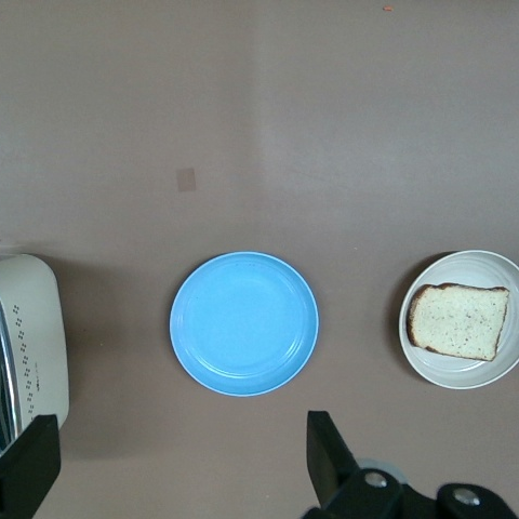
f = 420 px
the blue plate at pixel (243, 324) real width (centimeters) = 20.0
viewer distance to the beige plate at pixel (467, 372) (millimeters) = 593
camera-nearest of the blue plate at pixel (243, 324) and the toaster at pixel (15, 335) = toaster
